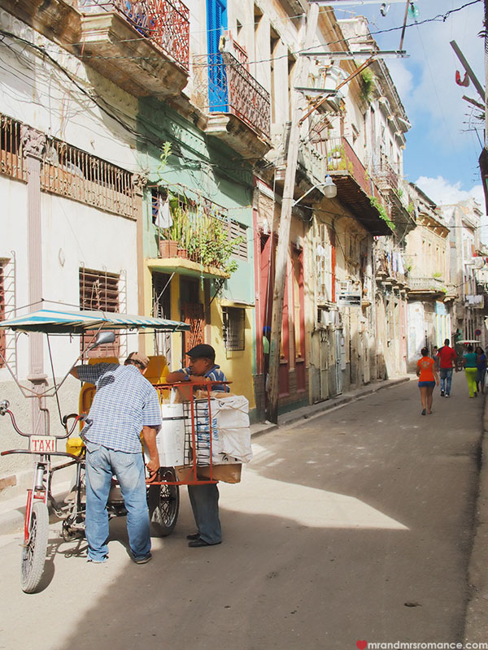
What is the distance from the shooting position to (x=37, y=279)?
8.62 m

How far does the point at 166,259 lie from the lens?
11.3 meters

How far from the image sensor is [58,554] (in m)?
5.68

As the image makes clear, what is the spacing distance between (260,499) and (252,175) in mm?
10264

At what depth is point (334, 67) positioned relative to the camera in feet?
66.2

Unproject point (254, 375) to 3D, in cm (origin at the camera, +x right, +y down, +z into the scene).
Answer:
(23, 117, 1630)

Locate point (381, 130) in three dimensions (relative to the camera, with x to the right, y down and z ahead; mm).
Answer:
(6849, -9677, 35125)

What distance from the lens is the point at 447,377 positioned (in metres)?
21.3

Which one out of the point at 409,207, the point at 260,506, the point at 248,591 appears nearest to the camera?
the point at 248,591

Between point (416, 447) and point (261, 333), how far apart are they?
6077 mm

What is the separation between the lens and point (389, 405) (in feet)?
66.4

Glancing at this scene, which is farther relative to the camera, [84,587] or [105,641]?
[84,587]

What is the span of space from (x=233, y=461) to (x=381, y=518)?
1.93m

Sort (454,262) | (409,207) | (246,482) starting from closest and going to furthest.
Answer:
(246,482), (409,207), (454,262)

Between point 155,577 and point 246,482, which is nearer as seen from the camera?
point 155,577

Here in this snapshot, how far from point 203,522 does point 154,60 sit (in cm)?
752

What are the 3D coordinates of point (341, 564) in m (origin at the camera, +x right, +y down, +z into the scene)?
(0.75, 1.84, 5.45)

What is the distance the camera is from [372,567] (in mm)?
5352

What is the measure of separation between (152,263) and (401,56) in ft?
23.9

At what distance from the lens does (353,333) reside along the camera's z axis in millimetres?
27750

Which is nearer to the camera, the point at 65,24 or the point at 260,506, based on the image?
the point at 260,506

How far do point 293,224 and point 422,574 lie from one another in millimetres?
15534

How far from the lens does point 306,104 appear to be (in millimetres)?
20375
